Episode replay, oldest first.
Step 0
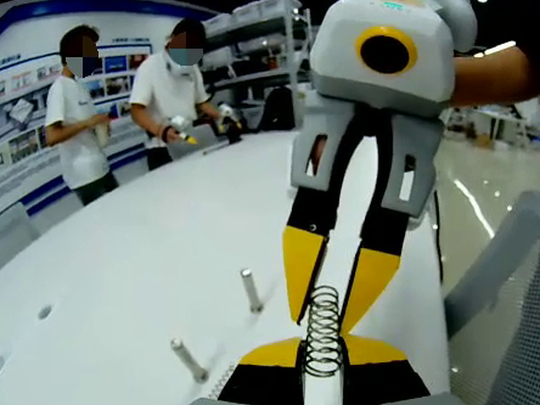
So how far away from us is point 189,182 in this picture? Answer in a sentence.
The distance between the camera and point 189,182 comes out to 0.878 m.
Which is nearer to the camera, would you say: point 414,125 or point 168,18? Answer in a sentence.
Between point 414,125 and point 168,18, the lens is nearest to point 414,125.
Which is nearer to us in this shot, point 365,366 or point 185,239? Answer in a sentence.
Out of point 365,366 and point 185,239, closest to the camera is point 365,366.
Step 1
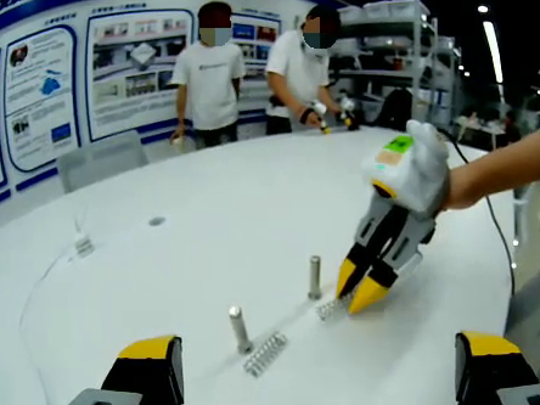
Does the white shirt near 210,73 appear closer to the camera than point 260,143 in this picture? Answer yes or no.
no
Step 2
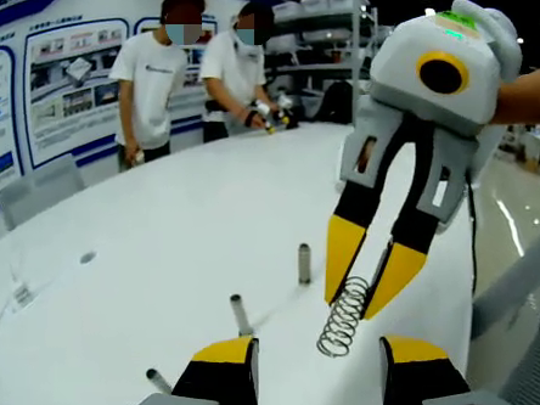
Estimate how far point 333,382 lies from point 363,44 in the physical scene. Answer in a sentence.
Between point 363,44 and point 333,382, the distance is 3.289 m.
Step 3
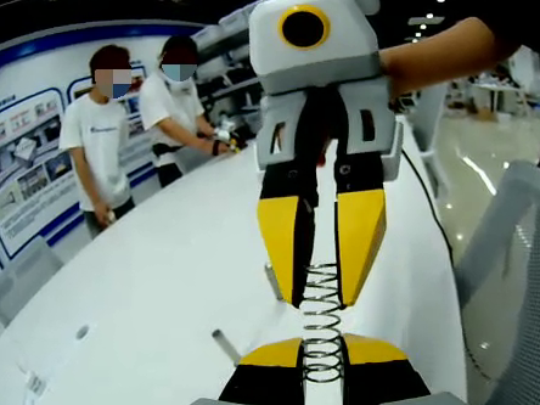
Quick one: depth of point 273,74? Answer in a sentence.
The picture puts point 273,74 at a depth of 0.145 m.
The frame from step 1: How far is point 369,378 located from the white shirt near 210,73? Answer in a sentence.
The segment joining point 369,378 and the white shirt near 210,73 has a length of 1.653 m.
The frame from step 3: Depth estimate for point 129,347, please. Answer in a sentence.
The camera is separated from point 129,347 by 0.310 m.
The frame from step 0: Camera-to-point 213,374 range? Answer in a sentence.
Seen from the camera, point 213,374 lies at a depth of 0.214 m.
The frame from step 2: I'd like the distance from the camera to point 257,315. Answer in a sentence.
The camera sees point 257,315 at a depth of 0.282 m.
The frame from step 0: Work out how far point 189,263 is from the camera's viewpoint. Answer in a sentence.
The estimated depth of point 189,263 from the camera is 0.412 m.
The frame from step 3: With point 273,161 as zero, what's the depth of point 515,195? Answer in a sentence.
From the camera, point 515,195 is more distant than point 273,161 by 0.036 m.
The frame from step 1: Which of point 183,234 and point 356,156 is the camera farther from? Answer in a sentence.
Between point 356,156 and point 183,234, the one that lies farther from the camera is point 356,156.
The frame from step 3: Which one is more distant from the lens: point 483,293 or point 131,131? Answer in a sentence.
Checking point 483,293 against point 131,131, the farther from the camera turns out to be point 131,131.
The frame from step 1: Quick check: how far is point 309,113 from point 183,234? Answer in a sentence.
The 3D distance between point 309,113 and point 183,234 comes to 1.037 m.
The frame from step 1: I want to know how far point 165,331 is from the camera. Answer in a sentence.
Point 165,331 appears at a camera distance of 0.258 m.
